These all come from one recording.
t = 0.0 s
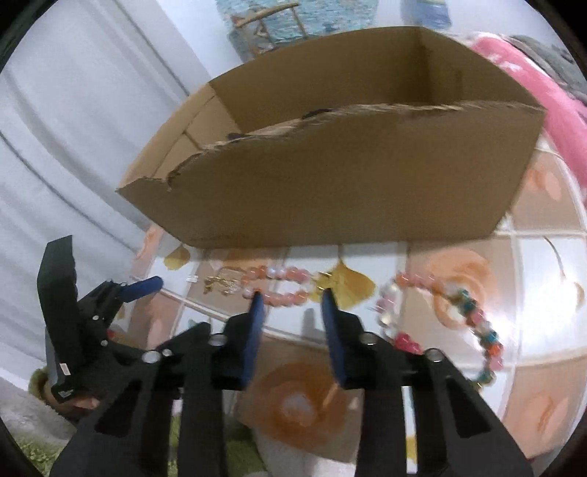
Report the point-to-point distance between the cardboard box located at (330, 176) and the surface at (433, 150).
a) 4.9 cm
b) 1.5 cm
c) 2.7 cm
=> a
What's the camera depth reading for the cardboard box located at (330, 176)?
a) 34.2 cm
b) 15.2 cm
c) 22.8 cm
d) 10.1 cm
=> d
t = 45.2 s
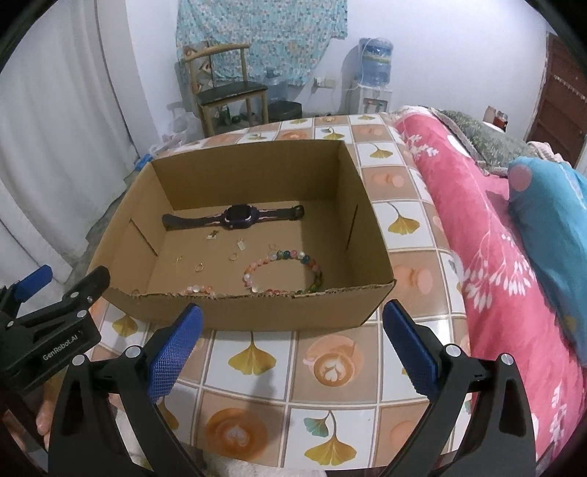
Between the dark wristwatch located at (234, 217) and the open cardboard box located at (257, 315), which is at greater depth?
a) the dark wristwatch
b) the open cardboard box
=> a
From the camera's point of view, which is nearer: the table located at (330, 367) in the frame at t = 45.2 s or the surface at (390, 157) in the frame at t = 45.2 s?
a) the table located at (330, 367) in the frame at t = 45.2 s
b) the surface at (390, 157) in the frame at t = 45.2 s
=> a
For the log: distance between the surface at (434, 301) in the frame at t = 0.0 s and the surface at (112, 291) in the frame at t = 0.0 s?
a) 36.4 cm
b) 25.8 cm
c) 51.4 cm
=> b
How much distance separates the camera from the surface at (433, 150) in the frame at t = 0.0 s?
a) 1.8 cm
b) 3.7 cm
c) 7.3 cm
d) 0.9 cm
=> c
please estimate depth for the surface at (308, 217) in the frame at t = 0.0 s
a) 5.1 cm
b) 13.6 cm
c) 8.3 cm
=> b
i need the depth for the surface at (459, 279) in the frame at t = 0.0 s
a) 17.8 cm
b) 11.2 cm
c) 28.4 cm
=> b
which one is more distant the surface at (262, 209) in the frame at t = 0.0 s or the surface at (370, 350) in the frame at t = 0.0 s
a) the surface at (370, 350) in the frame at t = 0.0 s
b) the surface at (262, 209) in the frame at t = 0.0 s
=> b
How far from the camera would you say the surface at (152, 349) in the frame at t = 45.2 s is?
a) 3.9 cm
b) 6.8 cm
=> b
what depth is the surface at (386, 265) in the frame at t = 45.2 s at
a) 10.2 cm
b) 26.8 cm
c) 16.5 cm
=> c
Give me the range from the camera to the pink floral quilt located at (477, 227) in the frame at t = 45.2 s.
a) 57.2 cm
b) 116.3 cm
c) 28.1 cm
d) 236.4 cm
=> c
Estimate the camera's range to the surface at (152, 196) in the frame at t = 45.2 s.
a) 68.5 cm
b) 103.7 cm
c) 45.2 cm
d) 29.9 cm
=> d
